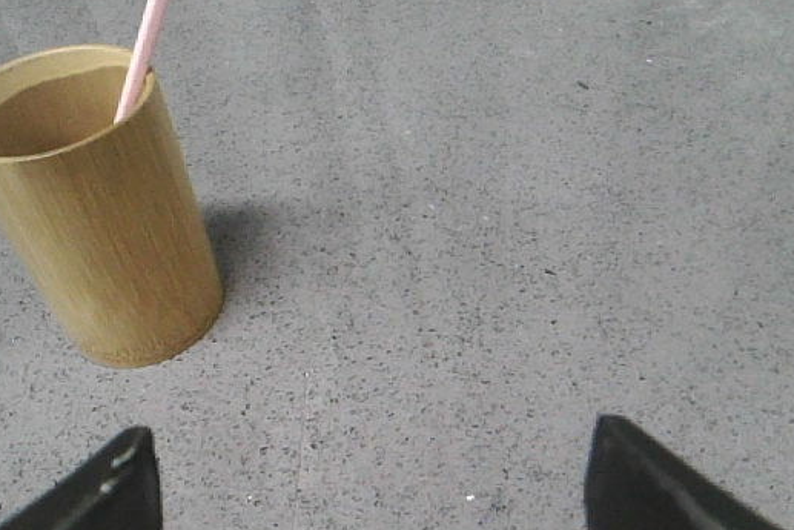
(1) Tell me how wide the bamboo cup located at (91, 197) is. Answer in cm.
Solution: Probably around 7.5 cm.
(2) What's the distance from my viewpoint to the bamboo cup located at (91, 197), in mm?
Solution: Maybe 287 mm.
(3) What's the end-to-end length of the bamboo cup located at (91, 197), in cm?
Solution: close to 14.5 cm
